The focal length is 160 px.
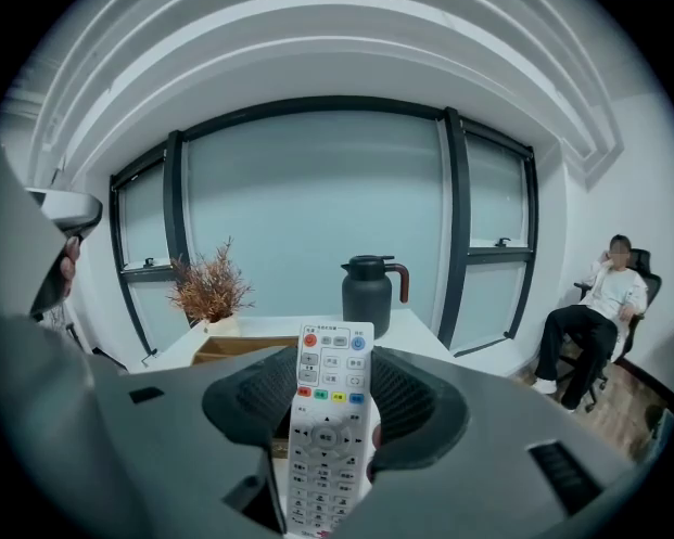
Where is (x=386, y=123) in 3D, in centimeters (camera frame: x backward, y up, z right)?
(-71.2, 82.3, 28.1)

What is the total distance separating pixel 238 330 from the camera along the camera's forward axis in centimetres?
43.1

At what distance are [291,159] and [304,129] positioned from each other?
0.19 m

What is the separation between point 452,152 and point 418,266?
705mm

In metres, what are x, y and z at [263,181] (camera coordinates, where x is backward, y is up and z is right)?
(-0.771, 0.472, -0.396)

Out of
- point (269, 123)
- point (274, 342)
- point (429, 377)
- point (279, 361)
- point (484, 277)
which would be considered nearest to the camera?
point (429, 377)

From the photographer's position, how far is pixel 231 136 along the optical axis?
0.69 meters

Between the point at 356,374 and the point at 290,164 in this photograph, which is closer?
the point at 356,374

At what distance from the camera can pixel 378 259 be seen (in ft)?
1.32

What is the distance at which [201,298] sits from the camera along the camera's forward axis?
1.122ft

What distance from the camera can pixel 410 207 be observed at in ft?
2.73

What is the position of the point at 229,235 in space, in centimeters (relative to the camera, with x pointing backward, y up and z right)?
(-83.1, 19.3, -61.7)

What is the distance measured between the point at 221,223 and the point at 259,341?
2.791 feet

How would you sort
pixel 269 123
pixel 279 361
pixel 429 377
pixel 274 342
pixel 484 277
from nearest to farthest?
pixel 429 377
pixel 279 361
pixel 274 342
pixel 269 123
pixel 484 277

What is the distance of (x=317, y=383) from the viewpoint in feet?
0.30

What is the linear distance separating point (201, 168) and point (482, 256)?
183.1 centimetres

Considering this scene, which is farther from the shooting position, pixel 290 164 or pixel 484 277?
pixel 484 277

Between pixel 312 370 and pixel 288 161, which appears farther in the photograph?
pixel 288 161

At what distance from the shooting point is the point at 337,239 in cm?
85.9

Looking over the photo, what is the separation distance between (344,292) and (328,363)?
0.33 m

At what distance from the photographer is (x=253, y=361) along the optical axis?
0.223 feet

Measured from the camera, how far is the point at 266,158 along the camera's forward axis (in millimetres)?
741

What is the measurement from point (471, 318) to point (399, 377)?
1.41 metres
